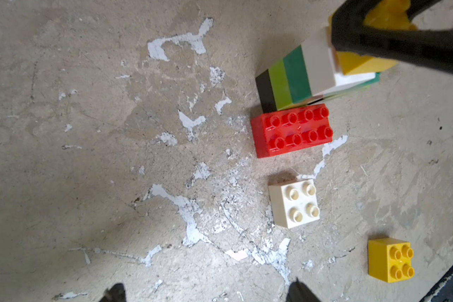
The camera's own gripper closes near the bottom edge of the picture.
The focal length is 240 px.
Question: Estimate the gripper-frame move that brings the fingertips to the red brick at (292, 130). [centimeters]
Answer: The fingertips will meet the red brick at (292, 130) after a gripper-frame move of 6.5 cm to the right, 2.3 cm up and 11.9 cm forward.

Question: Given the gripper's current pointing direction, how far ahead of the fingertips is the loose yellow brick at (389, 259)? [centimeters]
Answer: 9.3 cm from the fingertips.

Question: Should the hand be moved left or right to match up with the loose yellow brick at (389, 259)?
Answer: Looks like right.

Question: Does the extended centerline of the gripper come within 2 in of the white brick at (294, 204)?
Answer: no

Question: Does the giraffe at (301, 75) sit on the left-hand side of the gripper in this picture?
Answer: no

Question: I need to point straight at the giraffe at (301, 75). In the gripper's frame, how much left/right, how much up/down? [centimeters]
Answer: The alignment correction needed for the giraffe at (301, 75) in the gripper frame is 6.0 cm to the right and 6.5 cm up.

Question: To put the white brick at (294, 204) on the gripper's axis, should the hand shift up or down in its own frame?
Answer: In the gripper's frame, pointing straight at the white brick at (294, 204) requires the gripper to move down.

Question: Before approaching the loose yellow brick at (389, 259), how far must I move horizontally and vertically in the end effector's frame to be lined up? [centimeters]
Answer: It's 16.1 cm to the right and 8.3 cm down in the gripper's frame.

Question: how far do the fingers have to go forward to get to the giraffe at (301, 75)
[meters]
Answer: Looks like 0.102 m.

